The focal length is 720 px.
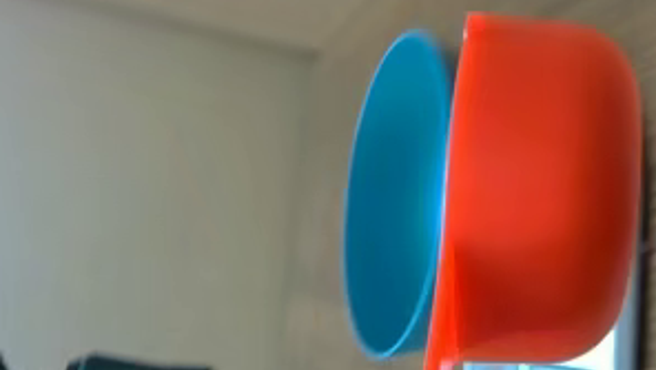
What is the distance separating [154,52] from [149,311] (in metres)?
0.365

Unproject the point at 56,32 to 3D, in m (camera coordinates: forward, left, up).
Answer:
(1.034, 0.349, 0.199)

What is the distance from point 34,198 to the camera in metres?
1.037

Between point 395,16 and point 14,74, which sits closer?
point 395,16

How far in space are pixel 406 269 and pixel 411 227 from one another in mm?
28

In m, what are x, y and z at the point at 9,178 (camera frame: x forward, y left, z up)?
(1.030, 0.410, 0.006)

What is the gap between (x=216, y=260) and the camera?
110.2 cm

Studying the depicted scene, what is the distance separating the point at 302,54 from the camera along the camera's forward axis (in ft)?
3.584

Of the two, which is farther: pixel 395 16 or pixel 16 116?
pixel 16 116

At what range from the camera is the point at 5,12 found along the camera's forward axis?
1.021 metres

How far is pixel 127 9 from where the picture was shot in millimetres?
1028

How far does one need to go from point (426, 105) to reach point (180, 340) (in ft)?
2.510

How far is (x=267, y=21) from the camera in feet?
3.233

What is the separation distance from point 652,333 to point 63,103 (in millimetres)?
904

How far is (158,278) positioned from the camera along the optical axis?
3.546ft

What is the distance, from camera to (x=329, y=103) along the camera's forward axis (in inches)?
38.83

